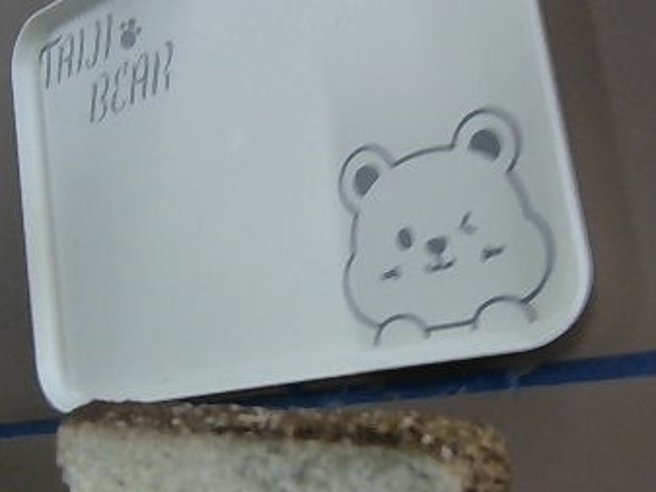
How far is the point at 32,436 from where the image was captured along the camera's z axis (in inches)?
23.52

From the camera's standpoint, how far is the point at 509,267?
38.3 cm

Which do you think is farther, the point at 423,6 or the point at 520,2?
the point at 423,6

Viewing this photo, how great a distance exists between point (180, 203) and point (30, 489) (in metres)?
0.224

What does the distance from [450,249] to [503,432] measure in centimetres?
8.3

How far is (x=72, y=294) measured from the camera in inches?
22.69

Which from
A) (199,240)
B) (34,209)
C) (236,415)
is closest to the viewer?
(236,415)

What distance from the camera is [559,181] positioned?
37.1 cm

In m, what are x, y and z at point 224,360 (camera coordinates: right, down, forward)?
(-0.055, 0.062, 0.488)

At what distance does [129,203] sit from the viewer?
551 millimetres

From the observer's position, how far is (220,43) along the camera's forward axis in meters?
0.509

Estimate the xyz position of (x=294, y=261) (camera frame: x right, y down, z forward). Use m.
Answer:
(-0.017, 0.008, 0.461)

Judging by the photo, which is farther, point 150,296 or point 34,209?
point 34,209

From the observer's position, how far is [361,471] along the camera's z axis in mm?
143

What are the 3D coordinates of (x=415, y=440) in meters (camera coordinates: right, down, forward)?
(0.014, 0.030, 0.141)

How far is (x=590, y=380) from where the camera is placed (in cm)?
35.4

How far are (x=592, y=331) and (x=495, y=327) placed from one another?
0.044 m

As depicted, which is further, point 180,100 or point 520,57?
point 180,100

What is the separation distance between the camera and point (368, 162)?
43.7cm

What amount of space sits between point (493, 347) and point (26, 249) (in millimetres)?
355

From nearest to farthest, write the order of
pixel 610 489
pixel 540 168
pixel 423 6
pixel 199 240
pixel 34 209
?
pixel 610 489
pixel 540 168
pixel 423 6
pixel 199 240
pixel 34 209

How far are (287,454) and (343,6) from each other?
13.49 inches

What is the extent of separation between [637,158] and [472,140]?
78 mm
